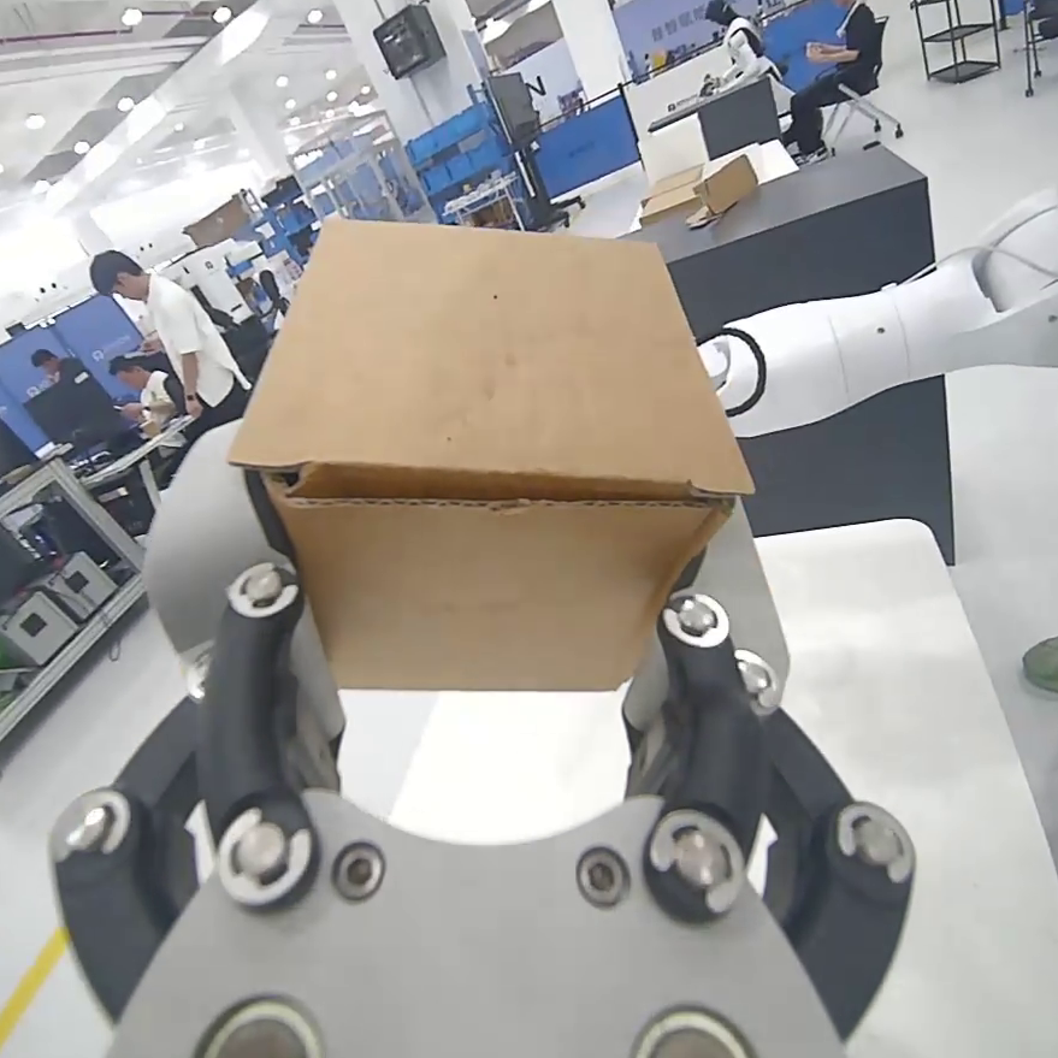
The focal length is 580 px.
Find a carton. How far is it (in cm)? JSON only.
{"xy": [485, 431], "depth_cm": 9.7}
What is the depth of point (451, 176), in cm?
706.5
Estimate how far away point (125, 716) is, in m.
2.262
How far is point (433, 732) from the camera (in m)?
0.722
